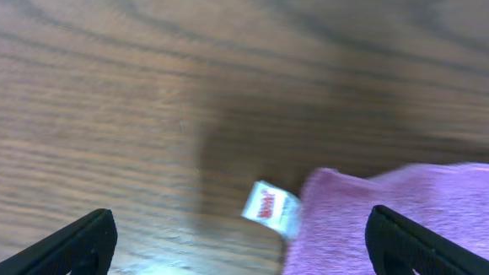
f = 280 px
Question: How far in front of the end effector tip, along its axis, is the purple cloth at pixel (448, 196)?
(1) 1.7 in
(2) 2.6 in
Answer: 1

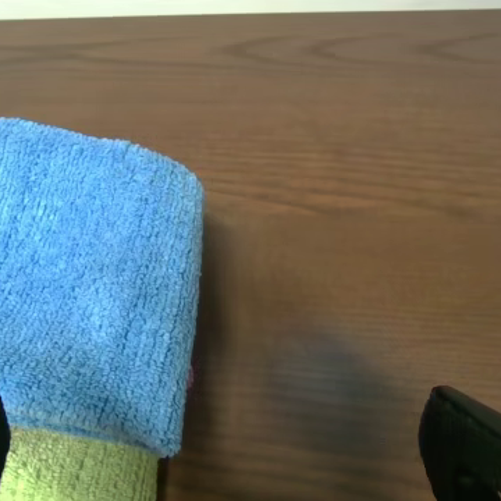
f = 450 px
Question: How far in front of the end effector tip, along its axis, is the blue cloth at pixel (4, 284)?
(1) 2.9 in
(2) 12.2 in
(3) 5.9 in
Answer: 1

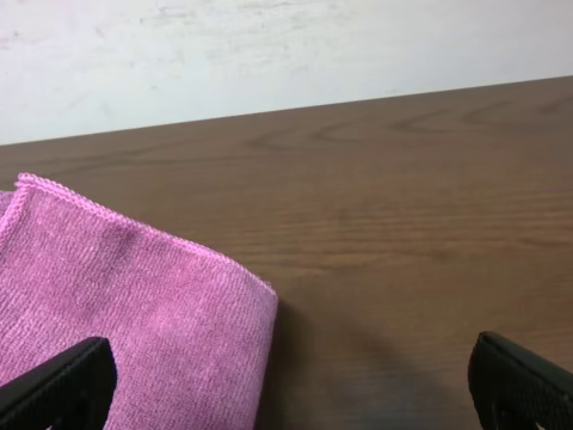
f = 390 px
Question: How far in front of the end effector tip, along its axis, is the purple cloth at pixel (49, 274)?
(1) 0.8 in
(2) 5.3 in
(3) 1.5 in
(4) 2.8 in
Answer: 4

